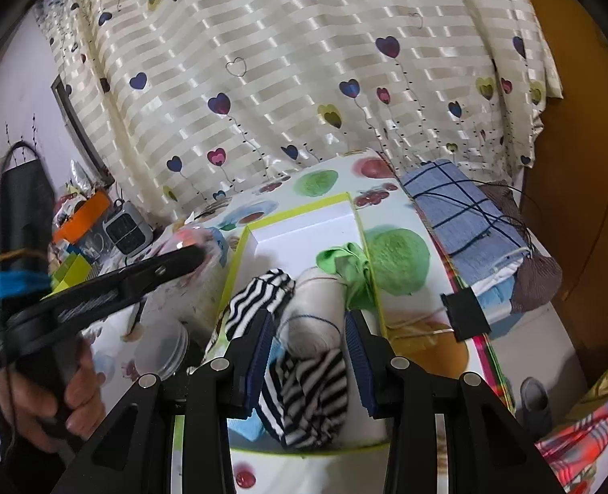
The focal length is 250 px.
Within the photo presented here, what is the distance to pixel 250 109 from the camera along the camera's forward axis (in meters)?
0.536

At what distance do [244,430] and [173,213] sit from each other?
701mm

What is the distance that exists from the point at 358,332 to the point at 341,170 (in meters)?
0.379

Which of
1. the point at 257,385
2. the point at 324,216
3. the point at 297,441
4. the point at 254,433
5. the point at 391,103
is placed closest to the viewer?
the point at 257,385

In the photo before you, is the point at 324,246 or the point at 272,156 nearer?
the point at 324,246

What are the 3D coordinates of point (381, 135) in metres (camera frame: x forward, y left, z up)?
(0.548, -0.191, 0.276)

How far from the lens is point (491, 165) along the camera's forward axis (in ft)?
1.888

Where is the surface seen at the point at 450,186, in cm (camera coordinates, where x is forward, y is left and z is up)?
(52.6, -36.4, 15.2)

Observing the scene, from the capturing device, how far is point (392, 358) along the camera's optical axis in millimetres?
80

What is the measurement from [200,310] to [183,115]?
0.550 meters

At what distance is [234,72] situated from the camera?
0.452 m

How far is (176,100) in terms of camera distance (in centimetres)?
49.5

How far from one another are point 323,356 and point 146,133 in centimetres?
69.1

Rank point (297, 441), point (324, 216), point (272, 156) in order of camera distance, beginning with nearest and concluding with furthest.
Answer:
point (297, 441) → point (324, 216) → point (272, 156)

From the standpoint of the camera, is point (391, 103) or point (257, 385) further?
point (391, 103)

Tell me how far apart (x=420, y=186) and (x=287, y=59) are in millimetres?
454

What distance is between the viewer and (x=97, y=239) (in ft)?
2.159

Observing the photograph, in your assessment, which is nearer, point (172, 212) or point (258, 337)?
point (258, 337)

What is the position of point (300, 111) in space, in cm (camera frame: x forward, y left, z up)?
(54.9, 0.8, 33.6)

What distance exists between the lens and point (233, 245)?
382 millimetres

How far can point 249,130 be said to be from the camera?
588 millimetres

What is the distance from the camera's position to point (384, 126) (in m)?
0.544

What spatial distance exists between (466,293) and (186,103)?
2.273ft
